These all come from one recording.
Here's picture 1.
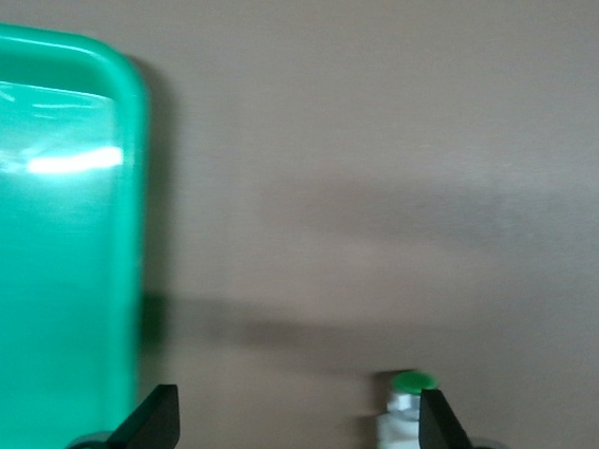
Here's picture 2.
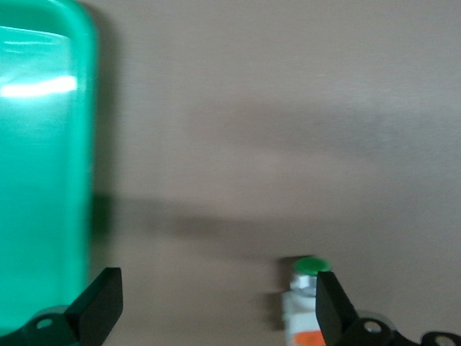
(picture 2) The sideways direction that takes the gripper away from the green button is left.
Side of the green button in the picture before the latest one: right.
